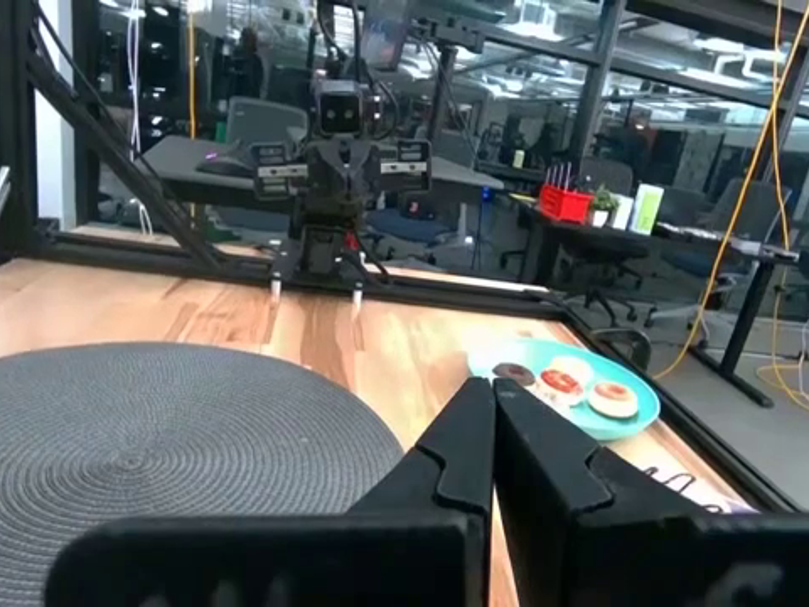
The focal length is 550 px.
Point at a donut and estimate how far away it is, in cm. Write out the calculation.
Pixel: (612, 398)
Edges: (591, 394), (638, 406)
Span in the image = √((638 - 591)² + (406 - 394)²) = 49 px
Real span ≈ 4.8 cm
Depth = focal length · real span / span in the image = 550 · 4.8 / 49 = 53.9 cm
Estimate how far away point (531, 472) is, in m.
0.07
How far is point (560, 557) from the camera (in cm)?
6.3
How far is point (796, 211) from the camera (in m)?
4.04
